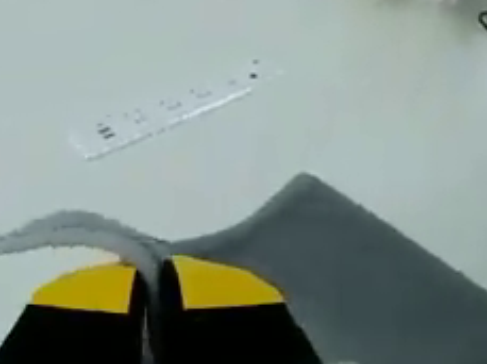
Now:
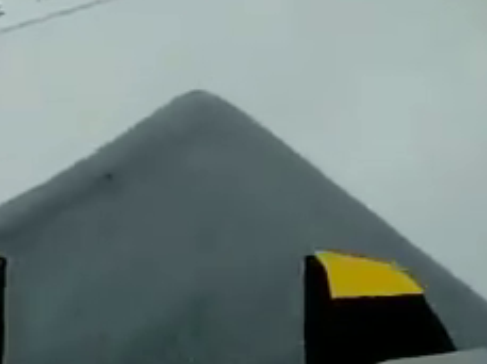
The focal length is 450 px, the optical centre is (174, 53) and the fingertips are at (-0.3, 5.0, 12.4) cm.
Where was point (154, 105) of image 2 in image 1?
[275, 188]
